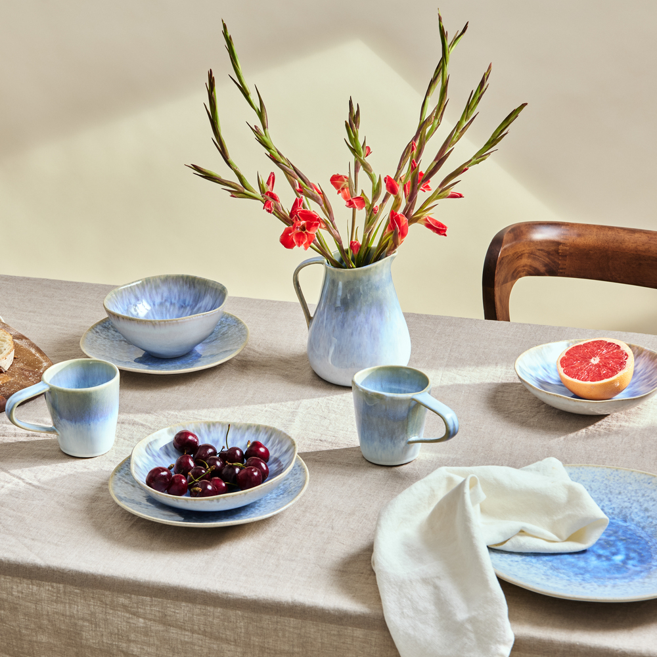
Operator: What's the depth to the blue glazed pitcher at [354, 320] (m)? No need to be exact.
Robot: ~1.51 metres
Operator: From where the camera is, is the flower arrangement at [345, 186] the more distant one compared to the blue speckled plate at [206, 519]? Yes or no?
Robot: yes
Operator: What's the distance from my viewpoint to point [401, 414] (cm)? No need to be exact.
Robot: ~131 centimetres
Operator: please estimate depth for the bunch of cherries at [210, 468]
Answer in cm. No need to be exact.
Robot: ~125 centimetres
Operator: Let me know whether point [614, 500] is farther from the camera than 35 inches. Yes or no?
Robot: yes
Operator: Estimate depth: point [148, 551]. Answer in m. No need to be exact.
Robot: ~1.19 metres
